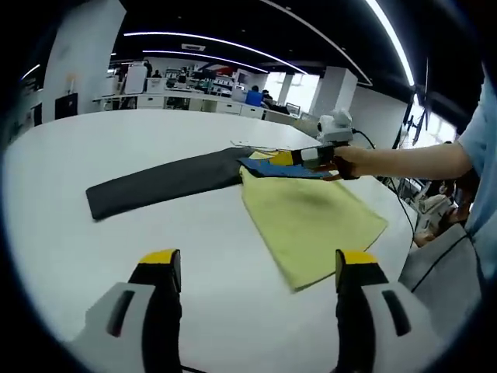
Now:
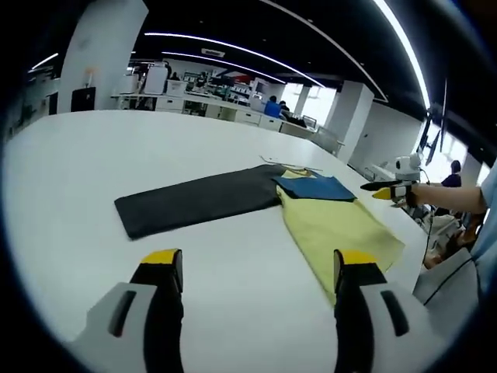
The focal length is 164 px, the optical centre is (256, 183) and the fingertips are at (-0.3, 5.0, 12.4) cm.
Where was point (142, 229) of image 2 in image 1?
[105, 211]
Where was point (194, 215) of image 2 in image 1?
[153, 196]
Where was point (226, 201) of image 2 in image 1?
[185, 182]
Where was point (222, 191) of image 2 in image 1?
[184, 173]
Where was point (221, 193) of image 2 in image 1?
[182, 175]
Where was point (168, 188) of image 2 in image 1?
[136, 174]
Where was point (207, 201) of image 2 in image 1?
[168, 183]
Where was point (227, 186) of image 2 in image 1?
[190, 168]
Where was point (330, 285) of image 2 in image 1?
[288, 265]
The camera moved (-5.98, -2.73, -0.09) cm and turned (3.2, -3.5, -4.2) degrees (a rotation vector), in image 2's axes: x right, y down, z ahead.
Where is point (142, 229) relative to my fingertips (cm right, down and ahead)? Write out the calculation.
In image 1: (105, 211)
Lens distortion: too large to triangulate
Depth by eye ~ 17.9 cm
Right of the camera ~ -15.7 cm
Down from the camera ~ 6.4 cm
From the fingertips = (right, down, depth) - fingertips = (-15.7, 6.4, 17.9) - (-0.3, 5.0, 12.4) = (-15.4, 1.4, 5.5) cm
Between the fingers? no
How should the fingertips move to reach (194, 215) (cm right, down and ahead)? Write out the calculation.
In image 1: (153, 196)
Lens distortion: too large to triangulate
Depth by eye ~ 24.0 cm
Right of the camera ~ -9.6 cm
Down from the camera ~ 5.0 cm
From the fingertips = (right, down, depth) - fingertips = (-9.6, 5.0, 24.0) - (-0.3, 5.0, 12.4) = (-9.3, 0.0, 11.6) cm
Between the fingers? no
